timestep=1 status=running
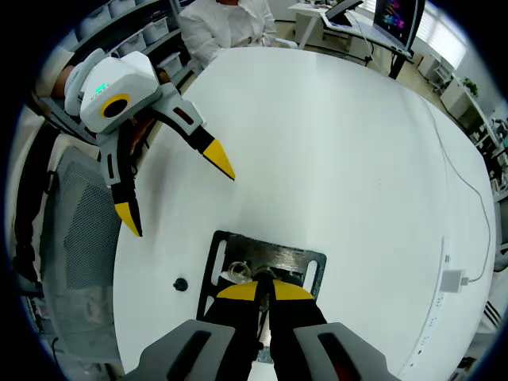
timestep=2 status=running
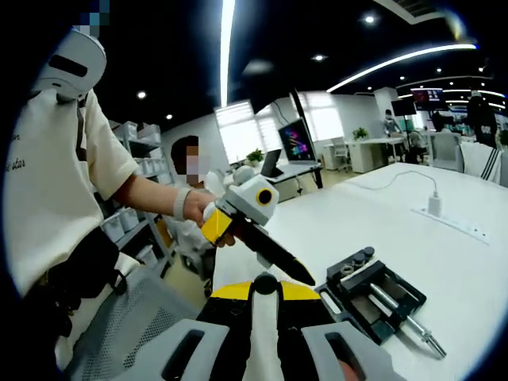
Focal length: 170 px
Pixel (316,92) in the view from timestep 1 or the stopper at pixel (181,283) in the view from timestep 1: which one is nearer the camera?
the stopper at pixel (181,283) in the view from timestep 1
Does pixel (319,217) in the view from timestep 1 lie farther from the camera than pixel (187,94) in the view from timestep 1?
no
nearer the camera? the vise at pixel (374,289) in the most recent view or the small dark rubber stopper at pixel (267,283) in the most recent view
the small dark rubber stopper
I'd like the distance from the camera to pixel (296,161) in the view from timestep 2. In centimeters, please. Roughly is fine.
97 cm
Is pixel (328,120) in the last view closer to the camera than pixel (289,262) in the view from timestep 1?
no
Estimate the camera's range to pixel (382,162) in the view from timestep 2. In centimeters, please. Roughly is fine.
346 cm
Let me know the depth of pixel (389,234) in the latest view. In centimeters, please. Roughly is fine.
31 cm
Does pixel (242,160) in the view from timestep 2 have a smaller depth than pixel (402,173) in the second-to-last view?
no
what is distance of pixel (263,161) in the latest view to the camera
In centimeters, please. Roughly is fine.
347 cm
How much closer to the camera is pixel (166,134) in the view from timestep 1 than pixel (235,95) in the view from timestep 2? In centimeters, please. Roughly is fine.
337 cm
